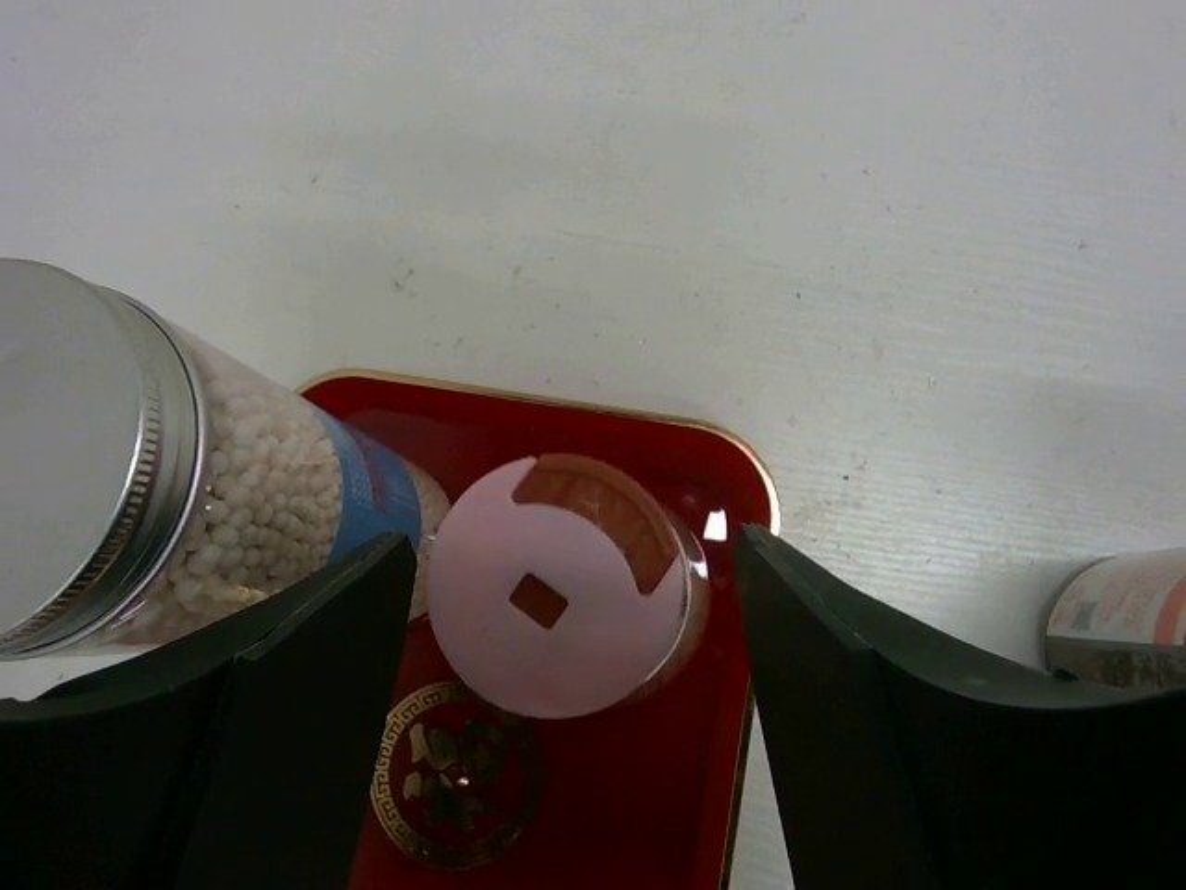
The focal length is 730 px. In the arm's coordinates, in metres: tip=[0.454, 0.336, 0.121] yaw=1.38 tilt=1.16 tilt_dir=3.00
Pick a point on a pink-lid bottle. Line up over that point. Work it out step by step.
Pink-lid bottle: pixel (556, 612)
Where the gripper would land: (571, 546)
Offset right in the picture ≈ 0.000 m
Offset up in the picture ≈ -0.014 m
Picture right, in the arm's axes = (cos(yaw), sin(yaw)) = (cos(1.38), sin(1.38)) = (0.190, 0.982)
Picture up, in the arm's axes = (-sin(yaw), cos(yaw)) = (-0.982, 0.190)
Move = offset right × picture right + offset up × picture up = 0.000 × (0.190, 0.982) + (-0.014) × (-0.982, 0.190) = (0.014, -0.003) m
Goal = tip + move = (0.454, 0.336) + (0.014, -0.003) = (0.468, 0.333) m
Distance to move = √(0.014² + (-0.003)²) = 0.014 m
Already lined up (within 0.02 m)? 0.014 < 0.02, so yes
